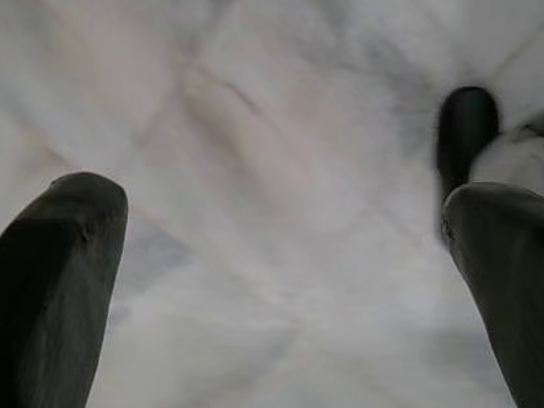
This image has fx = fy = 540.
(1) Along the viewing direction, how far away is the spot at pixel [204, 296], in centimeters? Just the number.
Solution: 69.1
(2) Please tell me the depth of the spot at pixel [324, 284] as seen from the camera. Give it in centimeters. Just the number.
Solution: 66.5
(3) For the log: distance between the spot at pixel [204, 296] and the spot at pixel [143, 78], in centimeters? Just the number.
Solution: 28.5
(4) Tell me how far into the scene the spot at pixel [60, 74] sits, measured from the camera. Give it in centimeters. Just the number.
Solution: 64.2
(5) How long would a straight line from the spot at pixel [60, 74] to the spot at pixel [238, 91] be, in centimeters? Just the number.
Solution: 22.7
